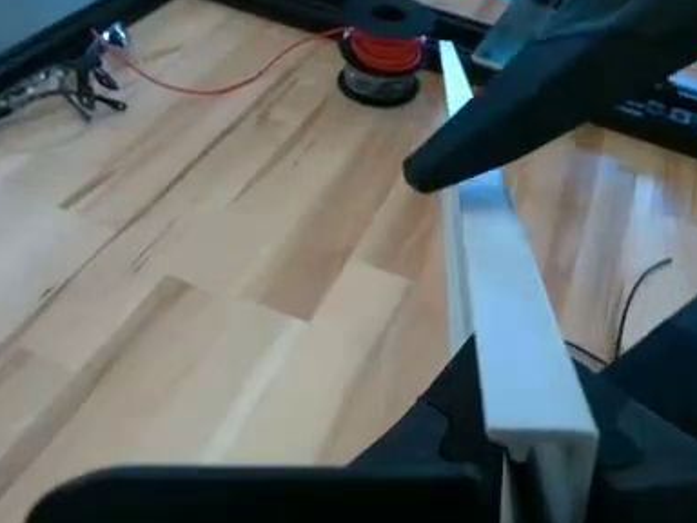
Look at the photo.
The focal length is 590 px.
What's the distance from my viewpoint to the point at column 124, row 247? ~360 millimeters
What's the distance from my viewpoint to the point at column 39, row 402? ~300 millimeters
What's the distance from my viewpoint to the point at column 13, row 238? ~361 millimeters
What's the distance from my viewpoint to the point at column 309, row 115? ~451 millimeters
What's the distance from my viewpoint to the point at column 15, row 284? ~342 millimeters
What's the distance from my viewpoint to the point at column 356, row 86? ~461 millimeters
